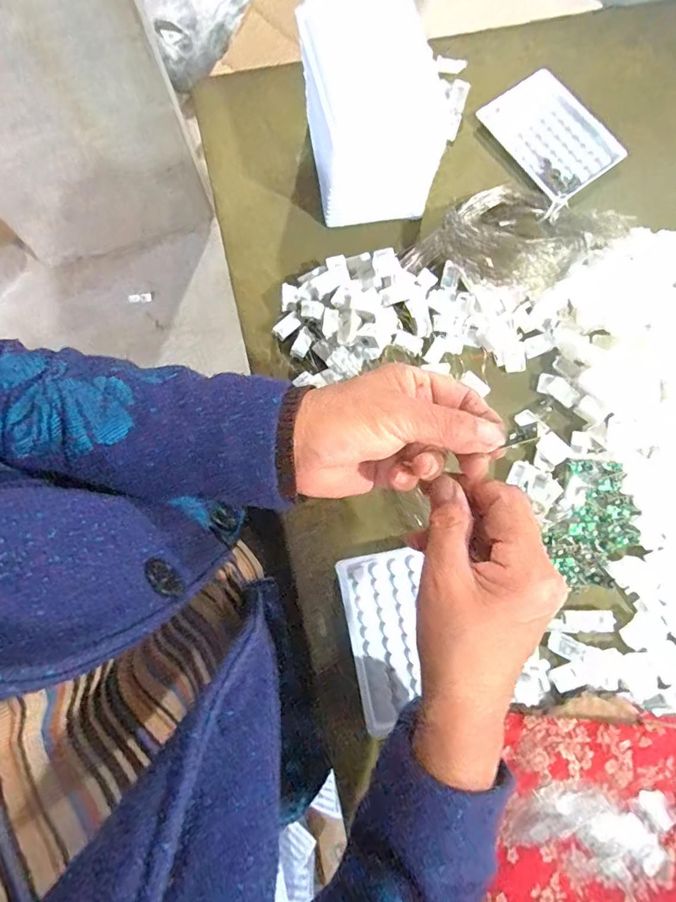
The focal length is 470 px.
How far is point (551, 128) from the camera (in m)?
0.47
